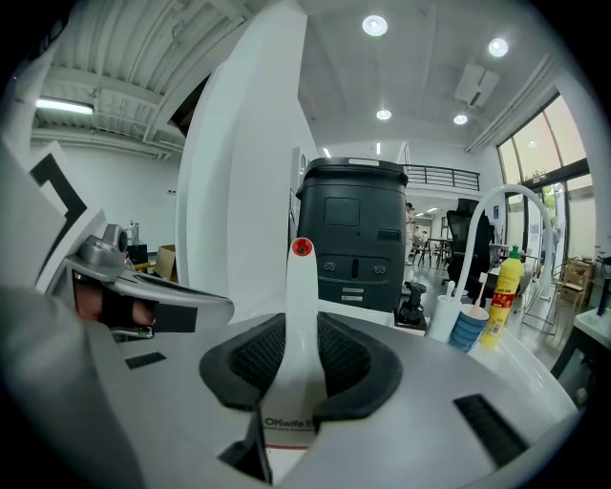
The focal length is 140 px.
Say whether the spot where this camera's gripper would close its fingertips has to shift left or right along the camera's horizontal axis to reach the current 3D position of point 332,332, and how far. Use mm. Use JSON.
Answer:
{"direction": "right", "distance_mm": 25}

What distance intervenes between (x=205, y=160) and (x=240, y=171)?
12.8cm

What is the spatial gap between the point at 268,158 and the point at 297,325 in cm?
40.5

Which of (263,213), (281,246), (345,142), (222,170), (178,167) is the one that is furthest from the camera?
(345,142)

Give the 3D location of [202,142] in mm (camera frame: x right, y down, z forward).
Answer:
(-286, -281, 310)

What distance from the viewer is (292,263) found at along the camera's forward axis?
0.128 meters

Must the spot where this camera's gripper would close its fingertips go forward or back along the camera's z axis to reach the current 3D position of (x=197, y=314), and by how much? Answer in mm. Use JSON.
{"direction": "back", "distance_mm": 20}

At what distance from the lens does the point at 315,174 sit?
63.6 cm

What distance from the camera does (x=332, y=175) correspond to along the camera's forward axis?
24.16 inches

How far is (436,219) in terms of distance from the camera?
387.7 cm

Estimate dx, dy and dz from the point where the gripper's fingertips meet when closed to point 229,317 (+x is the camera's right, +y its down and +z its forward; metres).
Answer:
(-0.063, 0.017, 0.011)

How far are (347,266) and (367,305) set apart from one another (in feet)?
0.714

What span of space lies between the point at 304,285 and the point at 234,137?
33.1cm

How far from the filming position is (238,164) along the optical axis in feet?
0.897

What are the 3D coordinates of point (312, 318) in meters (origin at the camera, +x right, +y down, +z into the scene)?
(0.006, 0.055, 0.098)

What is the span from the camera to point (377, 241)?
0.605 meters

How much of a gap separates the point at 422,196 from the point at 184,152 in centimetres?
600.7

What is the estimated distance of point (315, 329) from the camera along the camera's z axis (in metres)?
0.094

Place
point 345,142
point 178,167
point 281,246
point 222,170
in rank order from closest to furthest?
point 222,170 < point 281,246 < point 178,167 < point 345,142

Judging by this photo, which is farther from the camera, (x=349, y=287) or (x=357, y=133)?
(x=357, y=133)

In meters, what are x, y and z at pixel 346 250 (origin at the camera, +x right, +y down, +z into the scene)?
(0.186, 0.038, 0.624)

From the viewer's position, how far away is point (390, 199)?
0.591 meters

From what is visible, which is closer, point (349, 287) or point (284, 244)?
point (284, 244)

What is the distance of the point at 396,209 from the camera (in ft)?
1.949

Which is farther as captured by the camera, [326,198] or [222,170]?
[326,198]

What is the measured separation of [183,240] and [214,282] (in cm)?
95.7

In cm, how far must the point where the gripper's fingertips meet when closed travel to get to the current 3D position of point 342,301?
60.4
